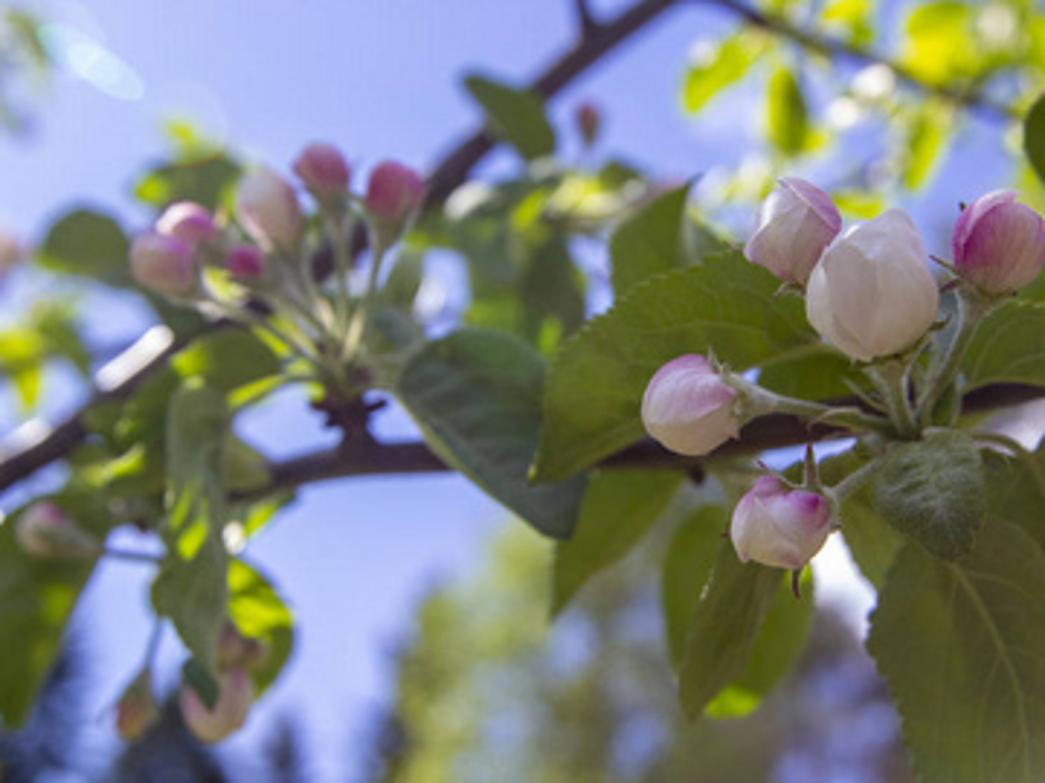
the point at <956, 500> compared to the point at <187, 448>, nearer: the point at <956, 500>
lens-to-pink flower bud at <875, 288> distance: 184 millimeters
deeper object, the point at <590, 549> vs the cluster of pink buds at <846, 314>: the point at <590, 549>
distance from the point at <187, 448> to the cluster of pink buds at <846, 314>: 128 millimeters
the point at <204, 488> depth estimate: 258 millimeters
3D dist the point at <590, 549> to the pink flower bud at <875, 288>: 121 millimeters
